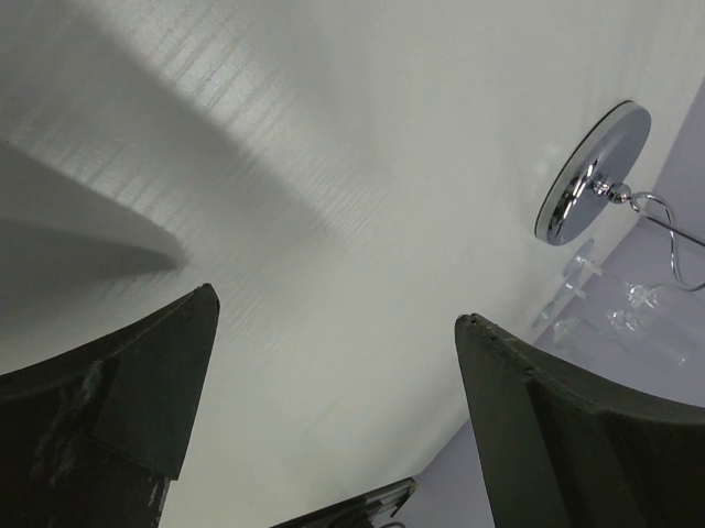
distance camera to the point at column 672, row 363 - 25.4 inches.
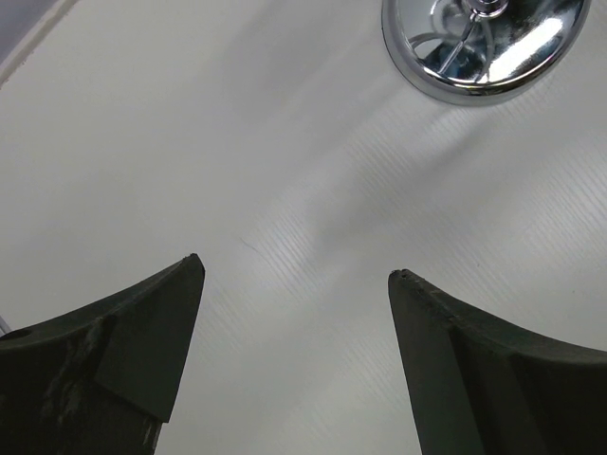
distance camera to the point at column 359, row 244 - 12.6 inches.
